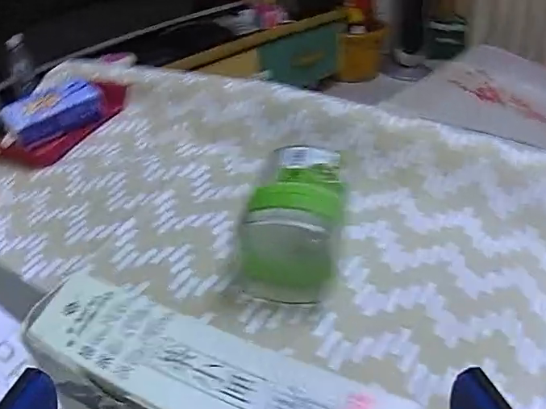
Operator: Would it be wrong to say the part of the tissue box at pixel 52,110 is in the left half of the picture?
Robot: no
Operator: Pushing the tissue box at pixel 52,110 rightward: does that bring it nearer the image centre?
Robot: yes
